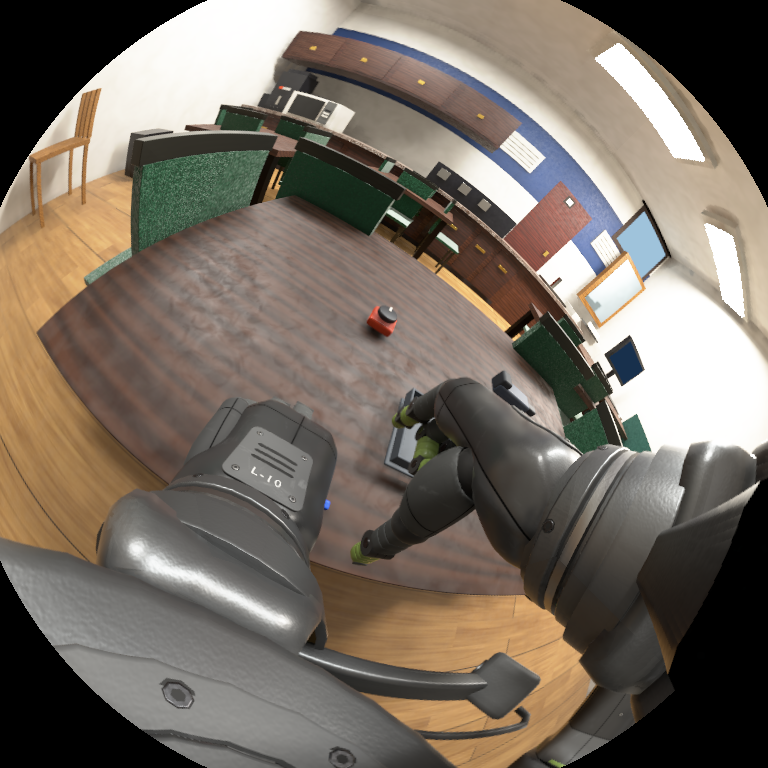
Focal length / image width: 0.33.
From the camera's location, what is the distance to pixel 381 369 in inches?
17.78

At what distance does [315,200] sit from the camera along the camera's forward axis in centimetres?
70.3

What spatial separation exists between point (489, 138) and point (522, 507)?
4010 mm

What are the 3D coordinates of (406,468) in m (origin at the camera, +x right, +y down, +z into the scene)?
(0.031, 0.118, 0.343)

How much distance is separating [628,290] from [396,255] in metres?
5.68

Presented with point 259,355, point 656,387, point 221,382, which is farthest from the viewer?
point 656,387

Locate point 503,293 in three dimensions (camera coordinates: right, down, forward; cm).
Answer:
(187.0, -141.6, 351.7)

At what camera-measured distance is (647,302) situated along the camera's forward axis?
2.96 metres

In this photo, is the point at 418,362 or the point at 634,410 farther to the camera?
the point at 634,410

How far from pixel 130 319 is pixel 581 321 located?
529.0cm

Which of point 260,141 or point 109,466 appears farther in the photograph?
point 109,466

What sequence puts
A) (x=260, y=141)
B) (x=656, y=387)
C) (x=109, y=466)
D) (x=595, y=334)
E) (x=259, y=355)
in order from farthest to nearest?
(x=595, y=334) > (x=656, y=387) > (x=109, y=466) > (x=260, y=141) > (x=259, y=355)

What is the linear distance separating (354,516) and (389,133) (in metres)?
5.18

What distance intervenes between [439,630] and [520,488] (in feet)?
4.67

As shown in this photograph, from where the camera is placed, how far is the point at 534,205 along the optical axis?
317.3 centimetres

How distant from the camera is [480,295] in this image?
3.66 meters

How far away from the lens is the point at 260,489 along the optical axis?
7.8 cm

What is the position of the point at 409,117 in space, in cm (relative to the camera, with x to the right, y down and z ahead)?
(43.1, -450.0, 258.9)

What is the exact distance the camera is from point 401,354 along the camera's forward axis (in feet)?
1.66

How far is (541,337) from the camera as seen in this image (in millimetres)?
865

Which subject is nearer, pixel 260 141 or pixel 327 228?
pixel 260 141

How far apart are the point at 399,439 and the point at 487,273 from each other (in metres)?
3.79

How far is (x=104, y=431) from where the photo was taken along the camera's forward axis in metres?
0.55
